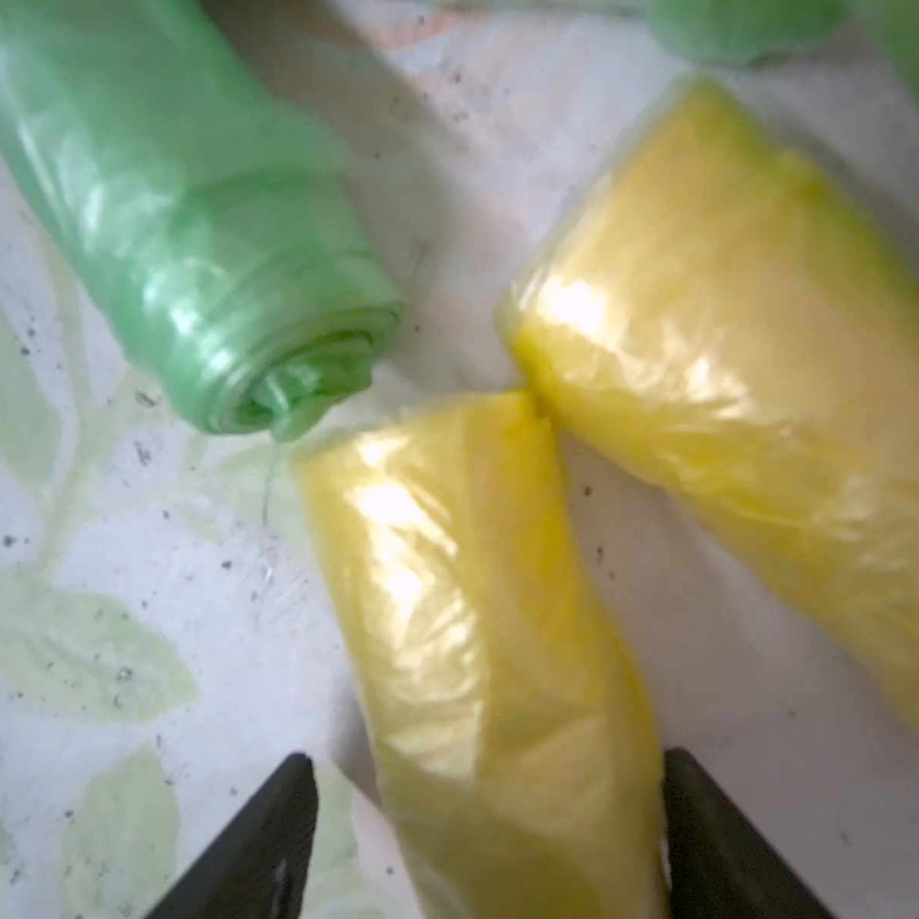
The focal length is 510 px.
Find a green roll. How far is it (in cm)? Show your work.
Location: (179, 180)
Opposite edges: (58, 243), (276, 100)
Apparent size = sqrt((276 - 58)^2 + (243 - 100)^2) = 261 px
Actual size ≈ 3.3 cm
Depth = focal length * actual size / apparent size = 510 * 3.3 / 261 = 6.4 cm
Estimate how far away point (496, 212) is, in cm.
8.9
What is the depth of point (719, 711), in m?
0.094
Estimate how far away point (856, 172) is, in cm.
8.2
